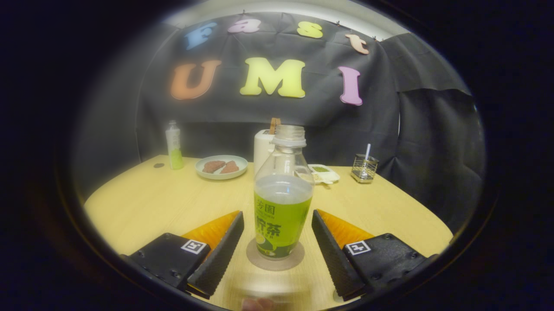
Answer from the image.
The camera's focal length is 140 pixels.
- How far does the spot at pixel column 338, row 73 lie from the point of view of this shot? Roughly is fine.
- Judging by eye, the spot at pixel column 338, row 73 is 628 mm from the camera.
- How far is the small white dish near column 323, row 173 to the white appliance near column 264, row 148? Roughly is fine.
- In the real scene, the small white dish near column 323, row 173 and the white appliance near column 264, row 148 are separated by 267 mm, point to point.
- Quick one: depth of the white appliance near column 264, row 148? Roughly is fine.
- Judging by eye, the white appliance near column 264, row 148 is 371 mm from the camera.
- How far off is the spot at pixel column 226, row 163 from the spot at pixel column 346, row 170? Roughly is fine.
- Straight-line distance, the spot at pixel column 346, row 170 to the spot at pixel column 226, row 163: 543 mm.
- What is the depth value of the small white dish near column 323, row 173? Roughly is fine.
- Judging by eye, the small white dish near column 323, row 173 is 509 mm from the camera.
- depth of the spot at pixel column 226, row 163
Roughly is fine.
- The distance between the camera and the spot at pixel column 226, row 163 comes out to 557 mm.
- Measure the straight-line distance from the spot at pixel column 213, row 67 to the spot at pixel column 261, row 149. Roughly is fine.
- From the spot at pixel column 213, row 67 to the spot at pixel column 261, row 149 it is 667 mm.
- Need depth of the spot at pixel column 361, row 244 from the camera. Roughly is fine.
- From the viewpoint of this photo, the spot at pixel column 361, row 244 is 63 mm away.
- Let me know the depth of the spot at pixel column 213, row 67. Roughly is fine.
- The camera is separated from the spot at pixel column 213, row 67 by 543 mm.
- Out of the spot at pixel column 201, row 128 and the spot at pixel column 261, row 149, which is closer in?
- Between the spot at pixel column 201, row 128 and the spot at pixel column 261, row 149, the lens is nearest to the spot at pixel column 261, row 149.
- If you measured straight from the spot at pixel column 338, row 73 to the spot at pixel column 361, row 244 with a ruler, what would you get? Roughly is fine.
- The vector from the spot at pixel column 338, row 73 to the spot at pixel column 361, row 244 has a length of 906 mm.
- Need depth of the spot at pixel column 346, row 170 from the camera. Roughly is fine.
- Seen from the camera, the spot at pixel column 346, row 170 lies at a depth of 608 mm.
